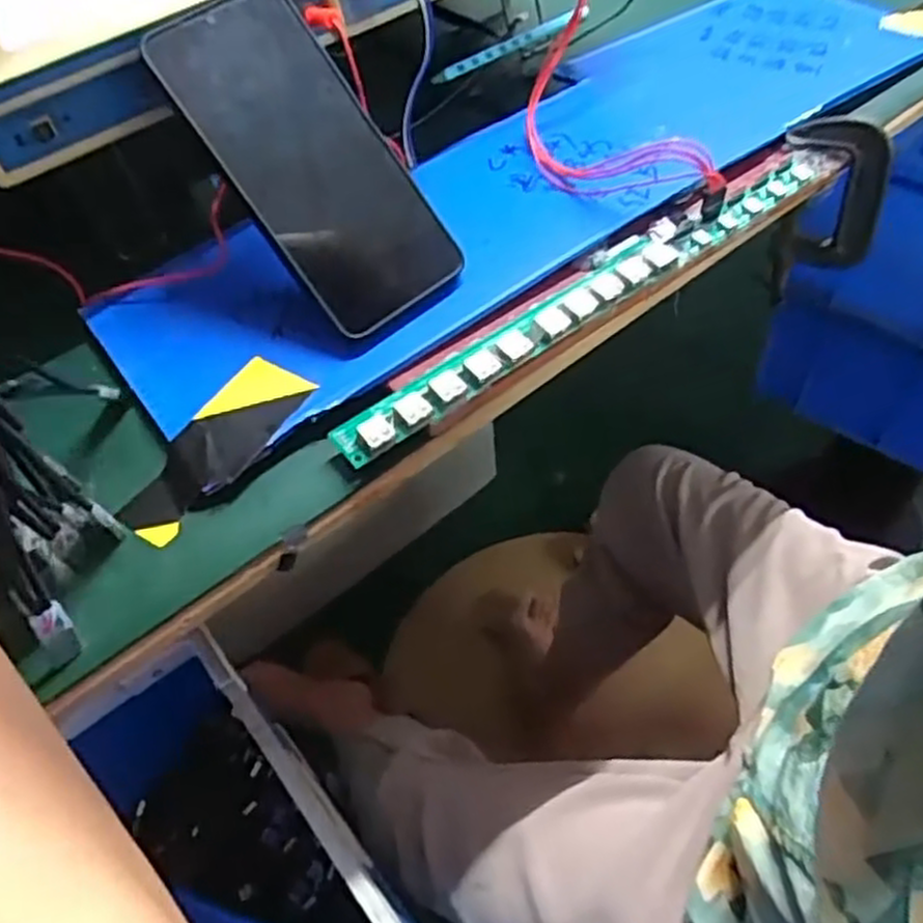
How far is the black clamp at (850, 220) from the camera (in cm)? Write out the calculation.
Edges: (800, 123), (778, 301)
Physical size: about 11.1 cm
Size in pixels = sqrt((800 - 778)^2 + (301 - 123)^2) = 179 px
Focal length: about 800 px
Distance = focal length * physical size / size in pixels = 800 * 11.1 / 179 = 49.6 cm
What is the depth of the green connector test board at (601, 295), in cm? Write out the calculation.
Edges: (335, 449), (821, 151)
Physical size: about 28.9 cm
Size in pixels = sqrt((821 - 335)^2 + (449 - 151)^2) = 570 px
Distance = focal length * physical size / size in pixels = 800 * 28.9 / 570 = 40.6 cm
